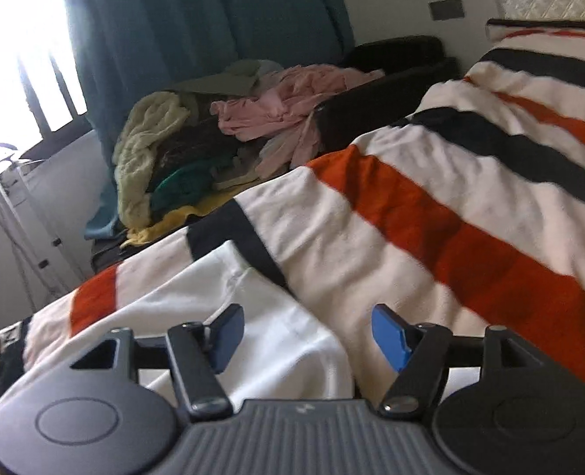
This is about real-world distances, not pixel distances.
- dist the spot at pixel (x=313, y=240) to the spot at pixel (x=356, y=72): 1033 millimeters
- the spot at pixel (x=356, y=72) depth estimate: 1144 millimeters
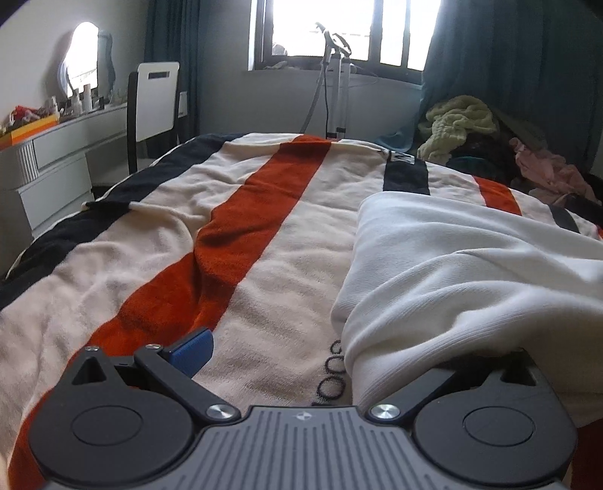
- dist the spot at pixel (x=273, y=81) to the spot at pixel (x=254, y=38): 362 millimeters
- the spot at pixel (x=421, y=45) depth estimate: 1210 millimeters
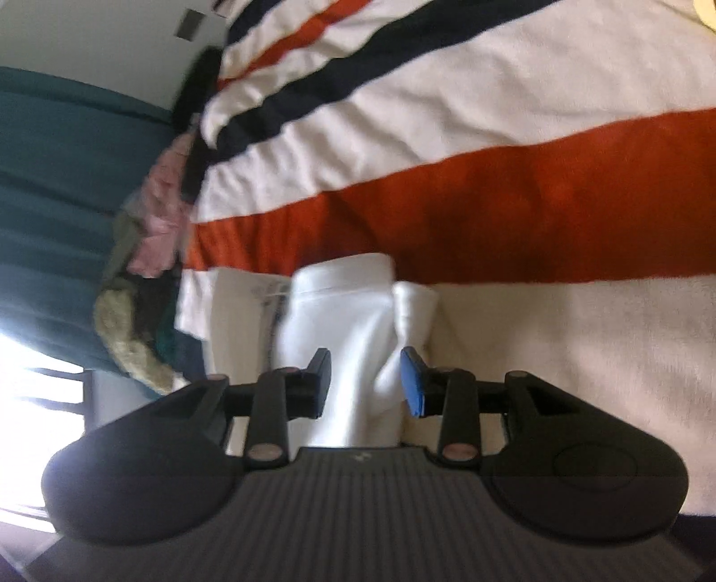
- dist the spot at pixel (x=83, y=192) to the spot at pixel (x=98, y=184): 95 millimeters
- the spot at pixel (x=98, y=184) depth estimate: 1221 millimeters
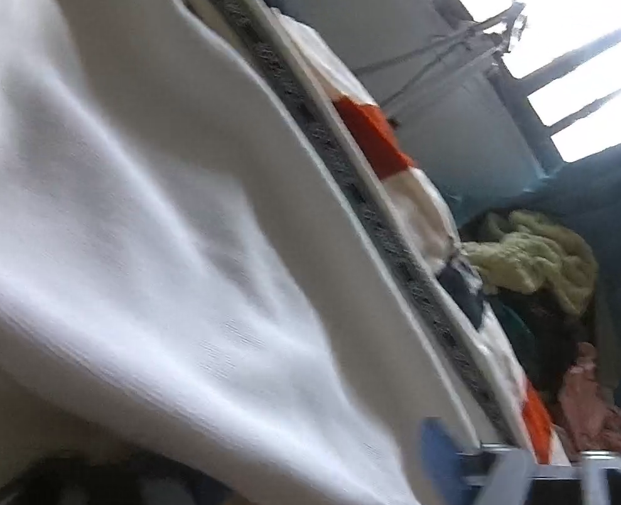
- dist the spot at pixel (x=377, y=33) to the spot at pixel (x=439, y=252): 1233 millimeters
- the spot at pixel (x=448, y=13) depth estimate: 1457 millimeters
